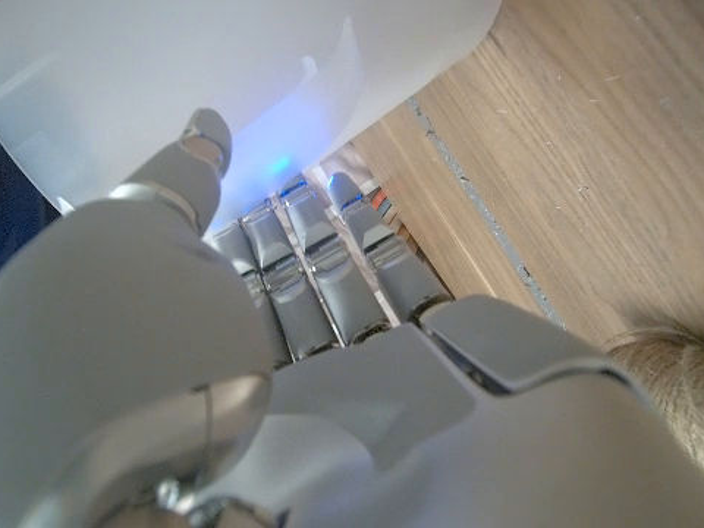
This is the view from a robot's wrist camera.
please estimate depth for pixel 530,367 6.9 centimeters
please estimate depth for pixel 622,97 19.7 centimeters
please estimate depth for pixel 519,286 40.1 centimeters
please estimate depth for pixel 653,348 24.0 centimeters
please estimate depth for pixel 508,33 23.0 centimeters
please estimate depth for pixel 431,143 38.8 centimeters
